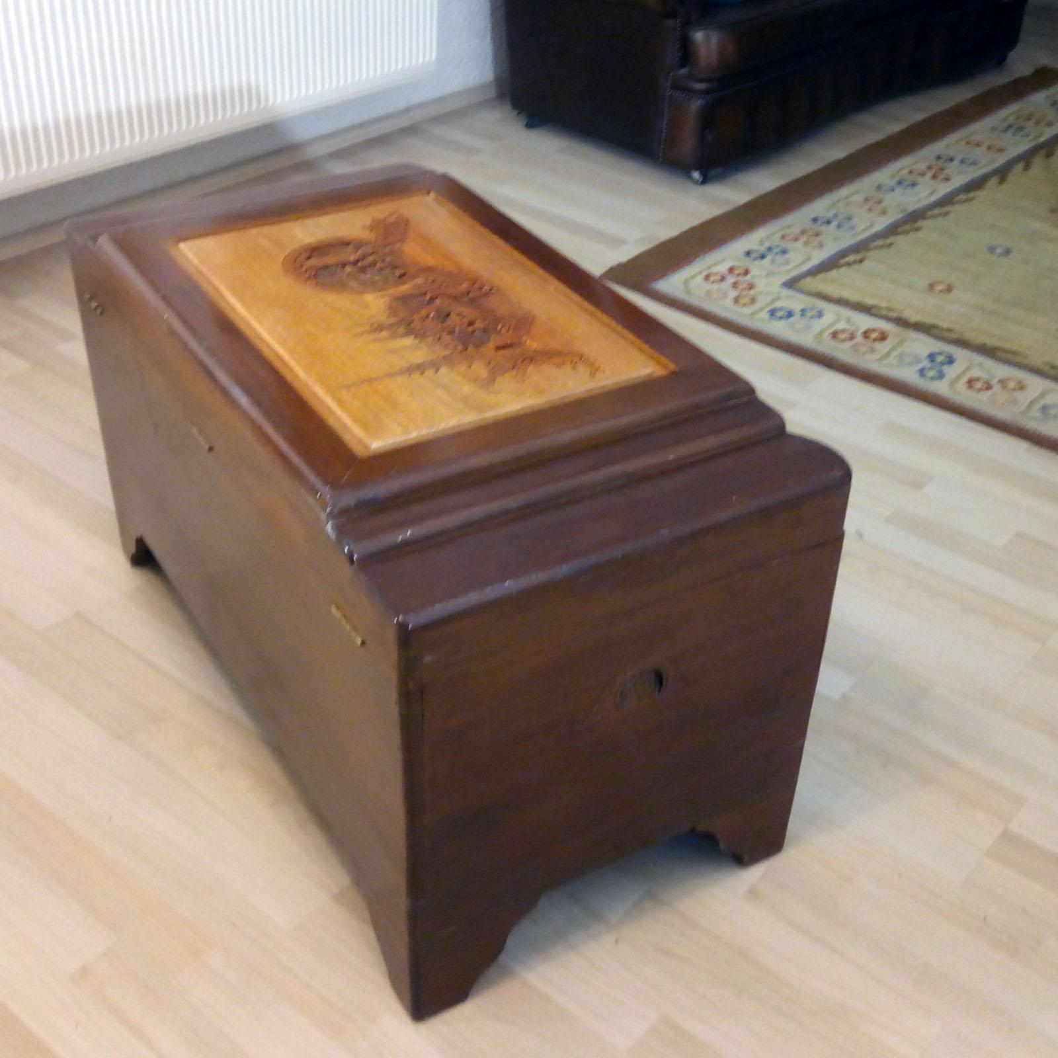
How long is it, the carved lid panel at (410, 317)? Roughly is fine. Say it as you would aloud. fifty-seven centimetres
What's the camera's distance to the carved lid panel at (410, 317)? Roughly is fine. Say it as you would aloud. two hundred eighteen centimetres
Can u tell how long the chest side panel at (254, 582) is
Roughly is fine. Say it as you would aloud. eighty-seven centimetres
